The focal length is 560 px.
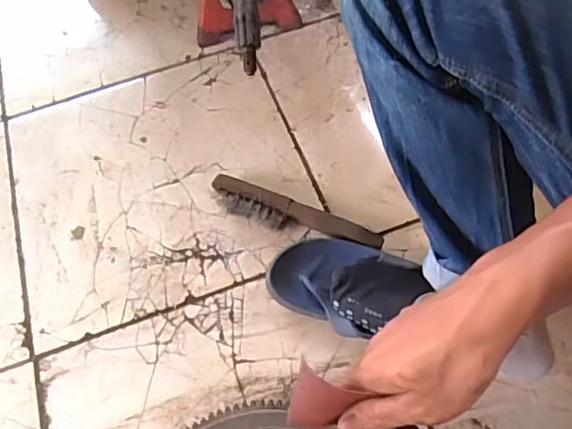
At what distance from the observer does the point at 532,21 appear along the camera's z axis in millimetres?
330

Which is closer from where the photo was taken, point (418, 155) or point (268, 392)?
point (418, 155)

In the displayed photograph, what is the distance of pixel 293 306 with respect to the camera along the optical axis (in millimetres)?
663

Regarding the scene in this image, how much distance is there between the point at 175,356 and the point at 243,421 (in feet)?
0.439

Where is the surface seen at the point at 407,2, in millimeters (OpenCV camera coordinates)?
(76, -132, 345)

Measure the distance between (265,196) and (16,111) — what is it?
1.446ft

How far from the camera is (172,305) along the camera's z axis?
0.695m

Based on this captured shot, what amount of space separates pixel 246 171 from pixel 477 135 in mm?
429

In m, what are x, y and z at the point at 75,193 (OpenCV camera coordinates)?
(-0.294, -0.030, 0.783)

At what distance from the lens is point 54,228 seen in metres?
0.753

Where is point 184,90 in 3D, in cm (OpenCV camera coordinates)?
(-15.7, -19.2, 86.8)

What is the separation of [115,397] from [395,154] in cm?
42.8

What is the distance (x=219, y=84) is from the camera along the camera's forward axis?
87.0 cm

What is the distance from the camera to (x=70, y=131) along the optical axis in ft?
2.753

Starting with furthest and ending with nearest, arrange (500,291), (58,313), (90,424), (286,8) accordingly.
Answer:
1. (286,8)
2. (58,313)
3. (90,424)
4. (500,291)

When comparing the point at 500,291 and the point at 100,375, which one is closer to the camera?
the point at 500,291

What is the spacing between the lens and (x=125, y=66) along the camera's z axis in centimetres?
90.5

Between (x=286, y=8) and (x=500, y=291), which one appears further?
(x=286, y=8)

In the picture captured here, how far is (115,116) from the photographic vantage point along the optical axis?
84.7 centimetres

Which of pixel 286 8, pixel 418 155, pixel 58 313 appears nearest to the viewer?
pixel 418 155

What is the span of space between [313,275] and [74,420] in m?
0.317

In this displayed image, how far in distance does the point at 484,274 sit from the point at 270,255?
42.5 cm

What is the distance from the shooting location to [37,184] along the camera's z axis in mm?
791
